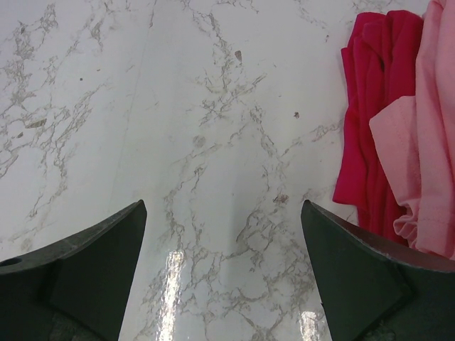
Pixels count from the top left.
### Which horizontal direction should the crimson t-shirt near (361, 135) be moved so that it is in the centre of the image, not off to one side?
left

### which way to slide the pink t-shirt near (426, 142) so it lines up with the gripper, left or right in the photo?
left

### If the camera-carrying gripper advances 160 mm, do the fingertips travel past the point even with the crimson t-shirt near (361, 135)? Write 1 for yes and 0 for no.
1

